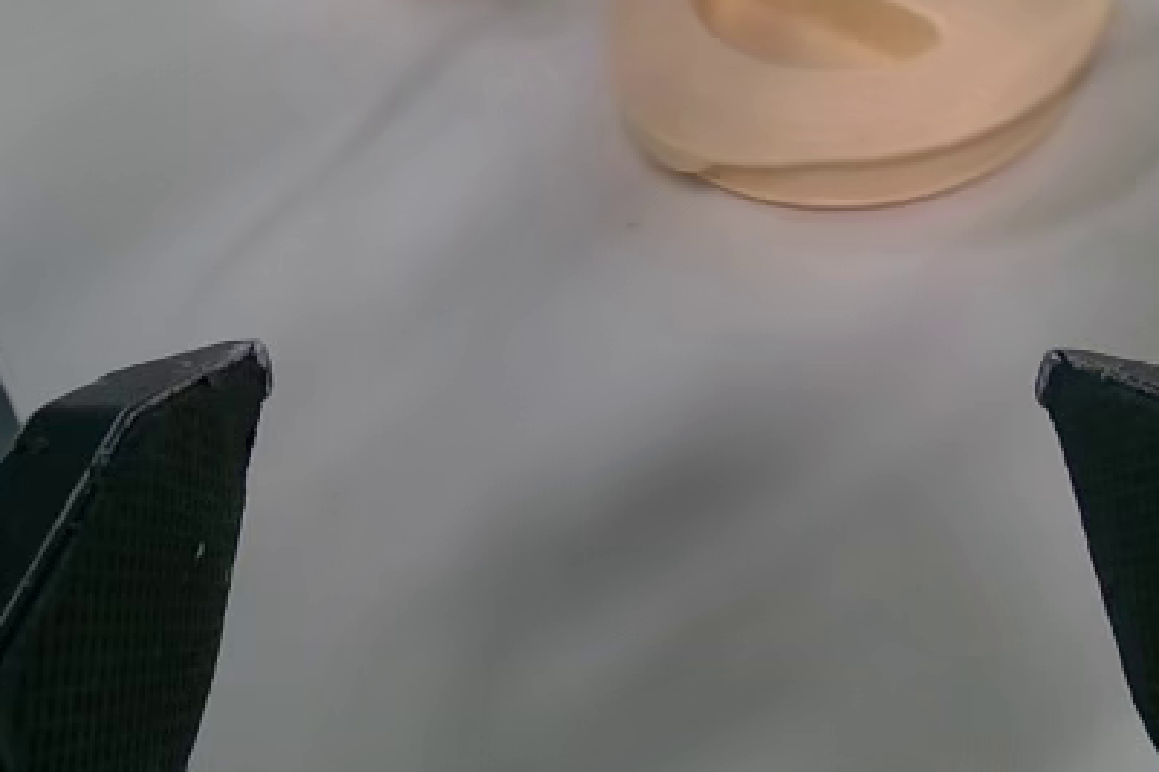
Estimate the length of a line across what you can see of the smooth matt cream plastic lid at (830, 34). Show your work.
Real span ≈ 12.8 cm
Edges: (614, 62), (1107, 0)
Apparent span = √((1107 − 614)² + (62 − 0)²) = 497 px
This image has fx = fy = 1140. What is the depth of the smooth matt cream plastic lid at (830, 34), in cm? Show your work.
Distance = focal length × real span / apparent span = 1140 × 12.8 / 497 = 29.4 cm
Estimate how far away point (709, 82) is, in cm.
29.5
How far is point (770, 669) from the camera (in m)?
0.204
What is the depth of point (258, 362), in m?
0.098
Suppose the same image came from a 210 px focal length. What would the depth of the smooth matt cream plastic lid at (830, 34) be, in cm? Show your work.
Distance = focal length × real span / apparent span = 210 × 12.8 / 497 = 5.4 cm
